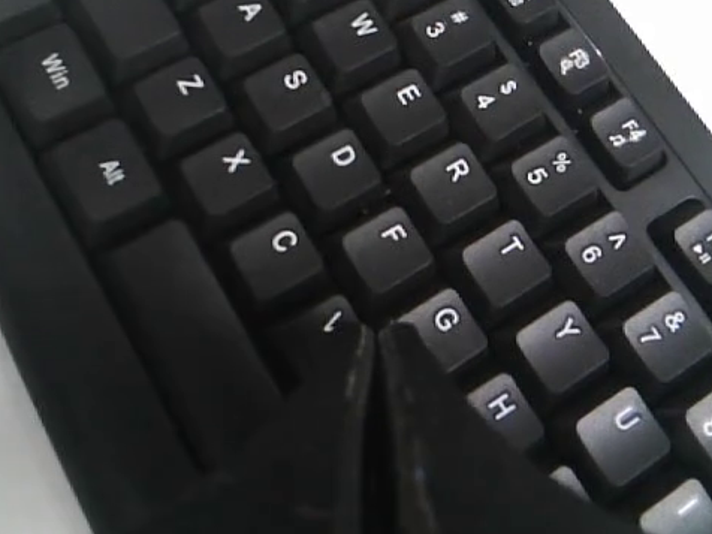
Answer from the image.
For the TCP to aim directly at the keyboard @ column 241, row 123, the required in-plane correction is 2.6 cm left and 3.7 cm up.
Along where the gripper points, the separation between its tips and the keyboard is 4.7 cm.
